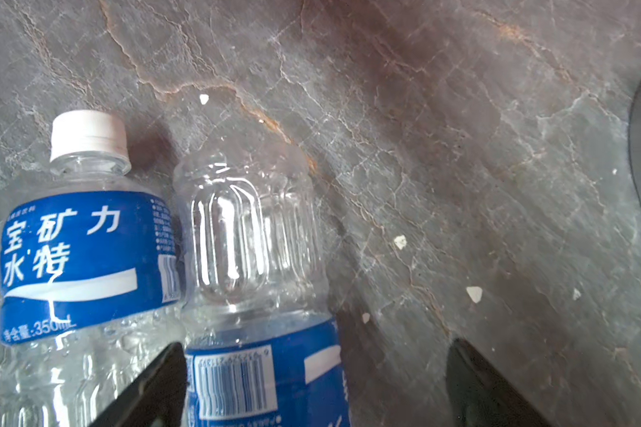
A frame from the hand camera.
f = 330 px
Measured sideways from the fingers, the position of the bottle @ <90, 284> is 7.7 cm left.
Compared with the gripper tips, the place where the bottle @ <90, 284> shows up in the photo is higher.
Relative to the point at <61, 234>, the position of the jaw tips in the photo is lower.
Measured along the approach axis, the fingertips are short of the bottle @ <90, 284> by 2.7 cm.
